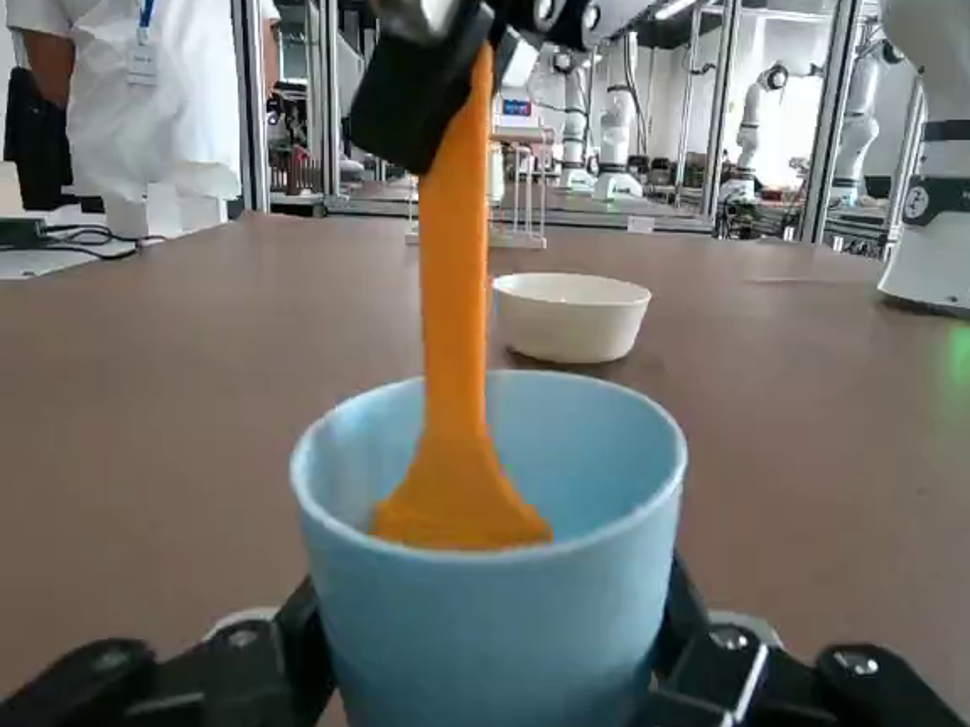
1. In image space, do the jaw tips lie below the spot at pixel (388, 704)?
No.
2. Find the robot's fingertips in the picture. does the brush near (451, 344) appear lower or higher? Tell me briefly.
In the picture, the brush near (451, 344) appears higher than the robot's fingertips.
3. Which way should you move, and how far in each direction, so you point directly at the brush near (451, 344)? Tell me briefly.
Slide 0.008 metres left and 0.056 metres up.
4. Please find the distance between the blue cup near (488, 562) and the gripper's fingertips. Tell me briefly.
0.071 metres in a straight line.
